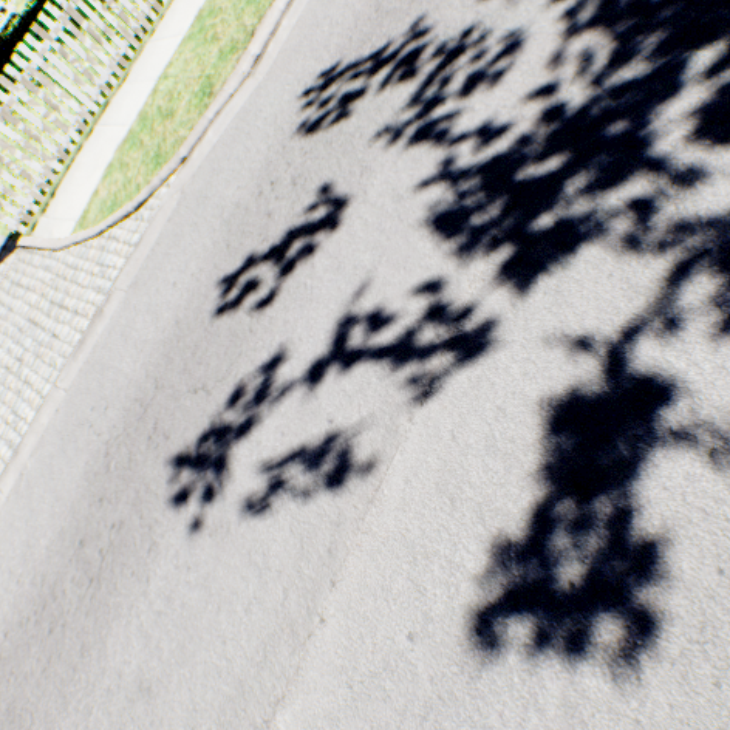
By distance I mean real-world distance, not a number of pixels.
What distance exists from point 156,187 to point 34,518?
13.7 feet

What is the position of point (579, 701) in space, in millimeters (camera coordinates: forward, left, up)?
(2322, -1058, -1662)

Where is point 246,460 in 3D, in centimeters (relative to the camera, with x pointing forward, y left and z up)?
(405, 96, -79)

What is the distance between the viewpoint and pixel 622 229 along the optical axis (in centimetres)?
316

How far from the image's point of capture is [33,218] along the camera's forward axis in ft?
27.3

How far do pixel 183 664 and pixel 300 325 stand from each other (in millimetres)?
2756

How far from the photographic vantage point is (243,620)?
11.4 feet

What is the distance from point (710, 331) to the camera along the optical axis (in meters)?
2.66

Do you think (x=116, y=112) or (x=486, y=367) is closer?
(x=486, y=367)

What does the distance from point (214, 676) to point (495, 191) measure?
4.09 m

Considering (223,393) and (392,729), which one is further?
(223,393)

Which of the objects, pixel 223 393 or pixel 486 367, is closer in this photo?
pixel 486 367

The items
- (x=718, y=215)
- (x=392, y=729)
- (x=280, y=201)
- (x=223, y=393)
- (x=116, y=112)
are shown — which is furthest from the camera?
(x=116, y=112)

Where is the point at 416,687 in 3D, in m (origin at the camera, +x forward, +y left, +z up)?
(2.73, -0.30, -1.84)

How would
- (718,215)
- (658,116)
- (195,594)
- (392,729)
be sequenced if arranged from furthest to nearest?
(195,594)
(658,116)
(718,215)
(392,729)

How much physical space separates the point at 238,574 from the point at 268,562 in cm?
28

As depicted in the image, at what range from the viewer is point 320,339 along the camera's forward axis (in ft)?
13.6

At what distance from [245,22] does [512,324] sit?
6.27 m

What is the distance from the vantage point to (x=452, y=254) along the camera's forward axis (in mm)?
3777

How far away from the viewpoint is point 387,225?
4250 mm

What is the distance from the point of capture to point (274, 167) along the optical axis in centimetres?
545

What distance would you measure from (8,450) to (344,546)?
494 centimetres

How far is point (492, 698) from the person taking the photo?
252cm
